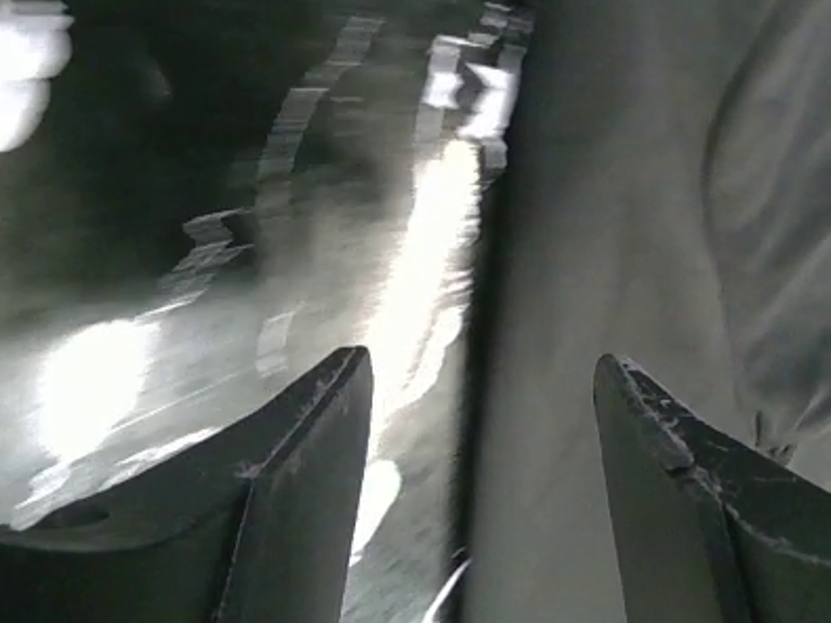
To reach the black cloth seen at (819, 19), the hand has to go right.
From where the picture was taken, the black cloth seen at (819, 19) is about 20.9 cm away.
